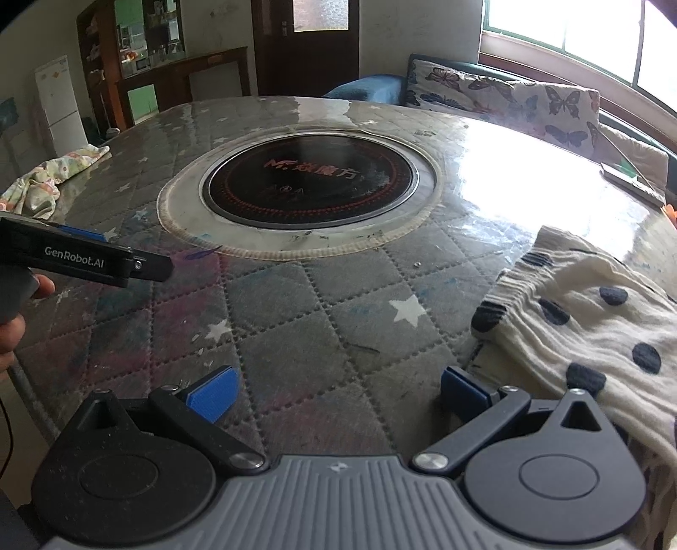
If I'm looking through this camera, how far away is the spot at (316,92), in inches? Reply in plain English.
Answer:
The distance between the lens and the spot at (316,92) is 78.3 inches.
If I'm looking through this camera, how far away is the spot at (295,298), in inches? Reply in plain English.
Answer:
The distance between the lens and the spot at (295,298) is 7.4 inches.
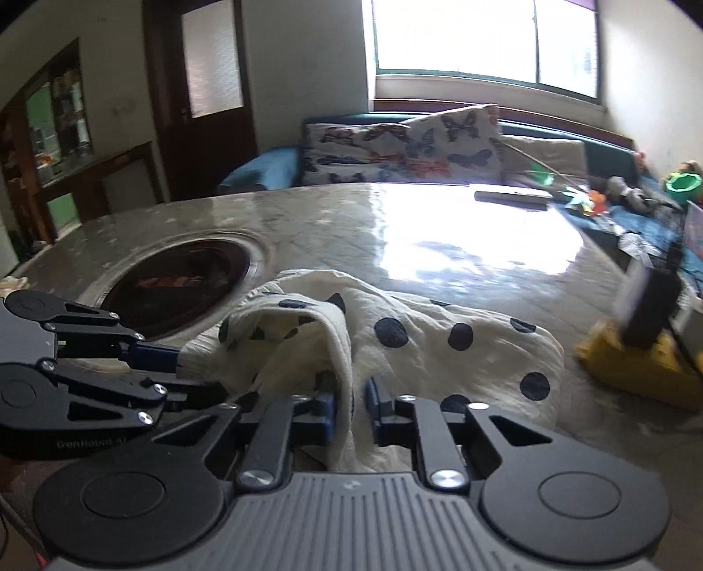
If I'm looking through this camera, how far away is the spot at (316,207), in inches? Reply in plain English.
Answer:
The distance between the lens and the spot at (316,207) is 20.0 inches.
If I'm looking through this camera, how far away is the spot at (577,94), in inches? Reply in plain English.
Answer:
The distance between the lens and the spot at (577,94) is 70.9 inches.
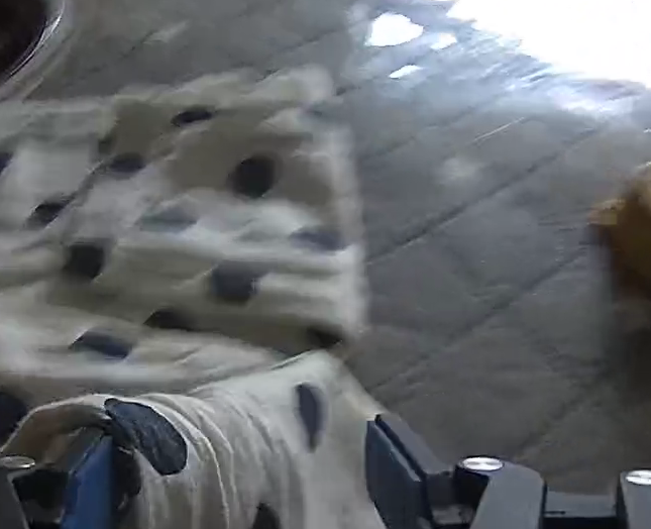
If I'm looking through this camera, how far away is the spot at (589,304), in inches? Reply in plain English.
Answer:
The distance between the lens and the spot at (589,304) is 11.8 inches.
If I'm looking through this camera, how far away is the spot at (574,281), in inches? Reply in plain English.
Answer:
The distance between the lens and the spot at (574,281) is 12.2 inches.
